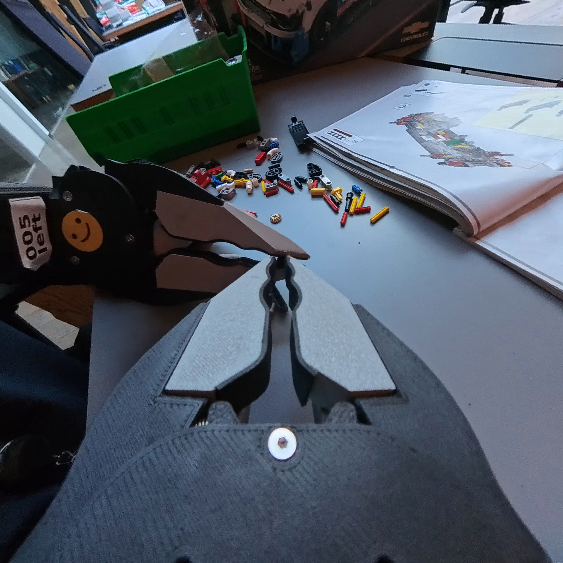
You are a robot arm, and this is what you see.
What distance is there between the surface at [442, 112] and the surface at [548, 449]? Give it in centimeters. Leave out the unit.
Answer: 33.9
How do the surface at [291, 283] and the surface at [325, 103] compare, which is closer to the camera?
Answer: surface at [291, 283]
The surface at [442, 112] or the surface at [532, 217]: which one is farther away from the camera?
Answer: surface at [442, 112]
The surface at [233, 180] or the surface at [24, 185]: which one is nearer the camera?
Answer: surface at [24, 185]
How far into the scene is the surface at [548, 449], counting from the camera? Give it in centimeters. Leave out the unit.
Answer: 11.6
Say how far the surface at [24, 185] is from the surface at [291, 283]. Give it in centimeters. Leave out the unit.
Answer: 16.6
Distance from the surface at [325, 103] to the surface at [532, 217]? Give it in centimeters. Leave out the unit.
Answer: 35.8
